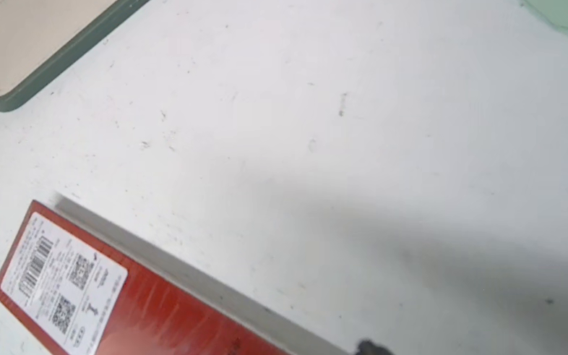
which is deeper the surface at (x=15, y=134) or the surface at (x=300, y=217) The surface at (x=15, y=134)
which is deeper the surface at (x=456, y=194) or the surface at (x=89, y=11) The surface at (x=89, y=11)
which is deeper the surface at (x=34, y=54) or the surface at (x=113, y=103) The surface at (x=34, y=54)
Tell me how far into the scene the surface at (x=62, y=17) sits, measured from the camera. Approximately 28.3 cm
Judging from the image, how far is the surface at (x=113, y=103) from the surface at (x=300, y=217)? Approximately 11.9 cm
